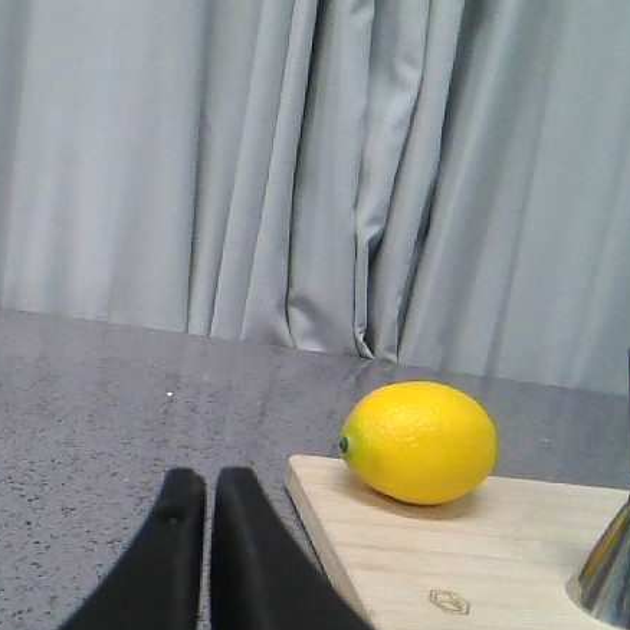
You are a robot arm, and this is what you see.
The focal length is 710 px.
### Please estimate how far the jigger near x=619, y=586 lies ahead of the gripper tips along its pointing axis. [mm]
approximately 148 millimetres

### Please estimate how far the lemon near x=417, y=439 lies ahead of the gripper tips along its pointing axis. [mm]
approximately 218 millimetres

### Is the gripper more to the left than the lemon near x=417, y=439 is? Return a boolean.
true

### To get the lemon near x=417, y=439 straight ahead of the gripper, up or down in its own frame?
down

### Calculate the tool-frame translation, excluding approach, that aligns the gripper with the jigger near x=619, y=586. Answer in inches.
right 7.0 inches; down 5.7 inches

